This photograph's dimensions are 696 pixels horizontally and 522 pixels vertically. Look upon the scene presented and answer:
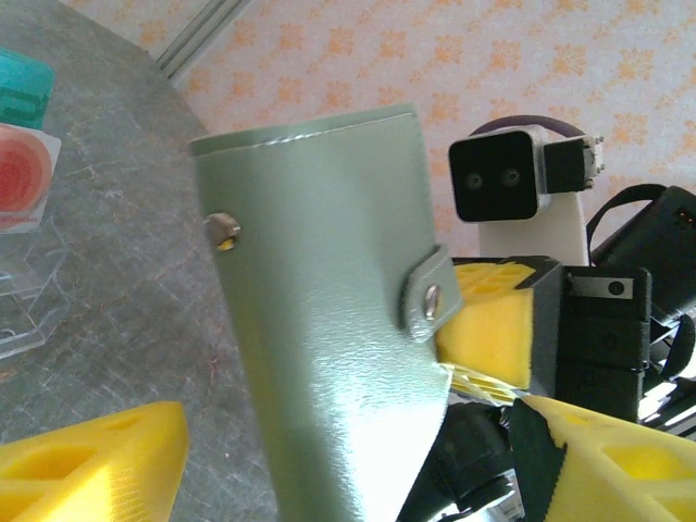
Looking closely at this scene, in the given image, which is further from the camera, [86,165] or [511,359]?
[86,165]

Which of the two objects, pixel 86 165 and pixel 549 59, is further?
pixel 549 59

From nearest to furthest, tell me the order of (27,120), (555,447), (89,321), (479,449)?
(555,447), (27,120), (89,321), (479,449)

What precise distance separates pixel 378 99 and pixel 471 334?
675 millimetres

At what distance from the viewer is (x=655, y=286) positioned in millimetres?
225

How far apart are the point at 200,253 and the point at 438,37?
539 mm

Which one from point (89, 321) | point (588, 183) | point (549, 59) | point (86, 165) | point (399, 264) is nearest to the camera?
point (399, 264)

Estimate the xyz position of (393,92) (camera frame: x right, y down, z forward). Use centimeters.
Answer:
(8.7, -29.1, 73.4)

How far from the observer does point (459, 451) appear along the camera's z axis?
15.00 inches

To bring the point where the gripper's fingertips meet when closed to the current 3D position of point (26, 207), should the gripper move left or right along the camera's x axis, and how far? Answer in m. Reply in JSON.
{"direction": "left", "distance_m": 0.172}

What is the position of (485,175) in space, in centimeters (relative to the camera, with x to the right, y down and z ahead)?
(6.9, -4.2, 20.5)

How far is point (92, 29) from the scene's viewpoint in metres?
0.636

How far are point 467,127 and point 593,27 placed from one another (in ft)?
0.761

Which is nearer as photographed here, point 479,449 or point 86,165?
point 479,449

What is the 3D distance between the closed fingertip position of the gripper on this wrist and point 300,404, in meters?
0.011

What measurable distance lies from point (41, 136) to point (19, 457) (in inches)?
8.28

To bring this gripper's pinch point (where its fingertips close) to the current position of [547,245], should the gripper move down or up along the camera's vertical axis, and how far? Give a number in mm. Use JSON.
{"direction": "up", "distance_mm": 43}

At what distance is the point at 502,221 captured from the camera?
212 mm

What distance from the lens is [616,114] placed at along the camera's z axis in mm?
651

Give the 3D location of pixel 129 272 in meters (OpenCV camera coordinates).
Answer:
(-0.179, 0.009, 0.358)

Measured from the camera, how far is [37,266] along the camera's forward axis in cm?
28.6

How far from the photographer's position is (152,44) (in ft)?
2.544

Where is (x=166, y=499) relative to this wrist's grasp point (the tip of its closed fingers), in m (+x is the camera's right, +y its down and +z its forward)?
(-0.037, 0.013, -0.008)

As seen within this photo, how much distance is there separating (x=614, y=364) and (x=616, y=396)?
0.012m

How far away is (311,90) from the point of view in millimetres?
770

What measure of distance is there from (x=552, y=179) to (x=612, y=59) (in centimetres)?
61.7

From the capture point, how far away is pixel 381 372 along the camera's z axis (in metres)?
0.109
